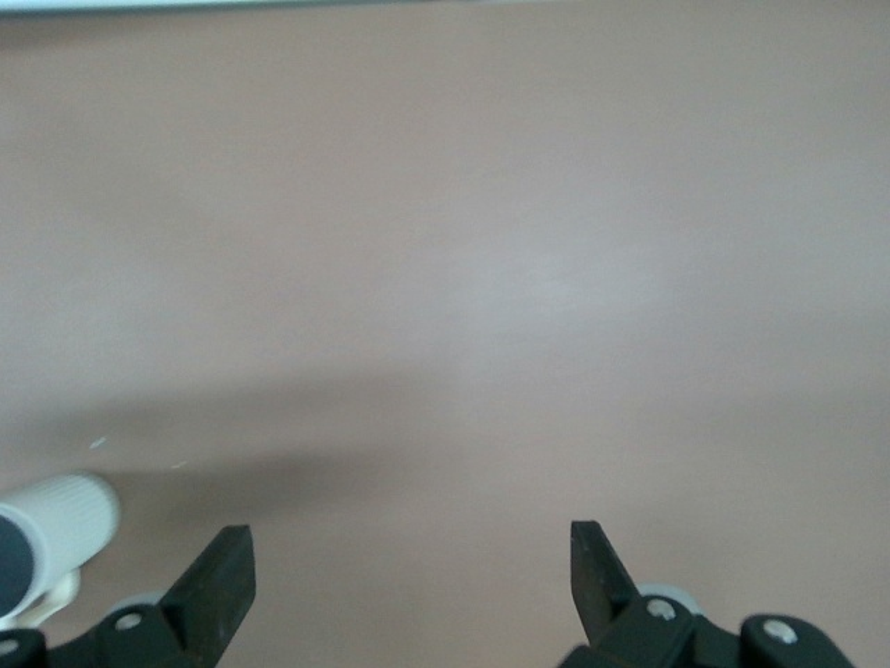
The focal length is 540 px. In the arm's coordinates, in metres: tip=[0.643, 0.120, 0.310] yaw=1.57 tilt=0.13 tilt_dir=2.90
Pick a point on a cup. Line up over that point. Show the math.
Cup: pixel (49, 546)
Where the gripper would land: (422, 408)
Error right in the image ≈ -0.273 m
Error up in the image ≈ -0.085 m
Image right, in the arm's axes = (cos(yaw), sin(yaw)) = (cos(1.57), sin(1.57)) = (0.001, 1.000)
Image up, in the arm's axes = (-sin(yaw), cos(yaw)) = (-1.000, 0.001)
Move = error right · image right + error up · image up = -0.273 · (0.001, 1.000) + (-0.085) · (-1.000, 0.001) = (0.085, -0.273) m
Target = tip + move = (0.643, 0.120) + (0.085, -0.273) = (0.728, -0.153) m
Distance to move = √(0.085² + (-0.273)²) = 0.286 m
Lined up to begin with (within 0.02 m)? 0.286 ≥ 0.02, so no
